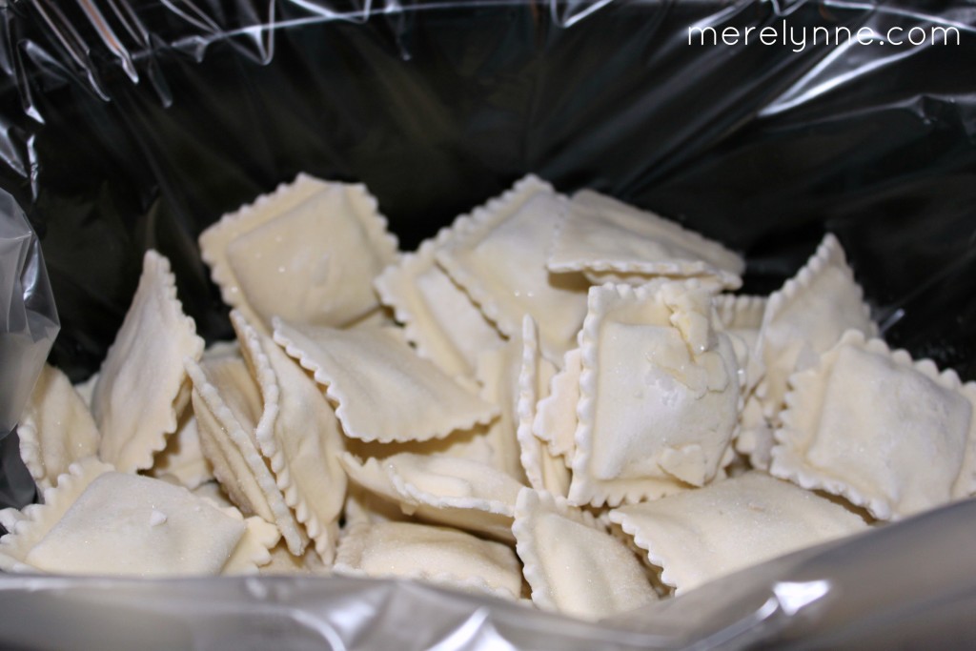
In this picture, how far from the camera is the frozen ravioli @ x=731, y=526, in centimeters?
It's about 34 centimeters away.
